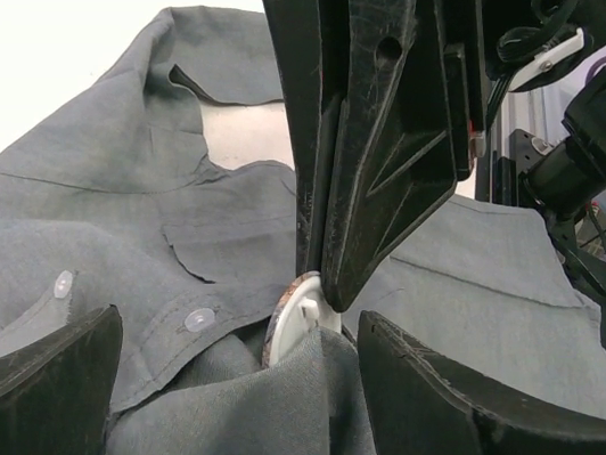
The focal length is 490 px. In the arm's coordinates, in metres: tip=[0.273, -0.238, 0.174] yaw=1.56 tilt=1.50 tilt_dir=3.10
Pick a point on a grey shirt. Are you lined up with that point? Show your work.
Grey shirt: at (105, 201)
Spot straight below the gripper: (159, 451)
Gap right in the picture ≈ -0.059 m
Gap up in the picture ≈ 0.163 m
Picture right, in the arm's axes = (cos(yaw), sin(yaw)) = (cos(1.56), sin(1.56)) = (0.011, 1.000)
Picture up, in the arm's axes = (-sin(yaw), cos(yaw)) = (-1.000, 0.011)
Move = gap right * picture right + gap up * picture up = -0.059 * (0.011, 1.000) + 0.163 * (-1.000, 0.011) = (-0.164, -0.057) m
New position = tip + move = (0.273, -0.238) + (-0.164, -0.057) = (0.109, -0.295) m
Distance to move = sqrt((-0.164)^2 + (-0.057)^2) = 0.174 m
Lined up (within 0.02 m)? 0.174 >= 0.02, so no
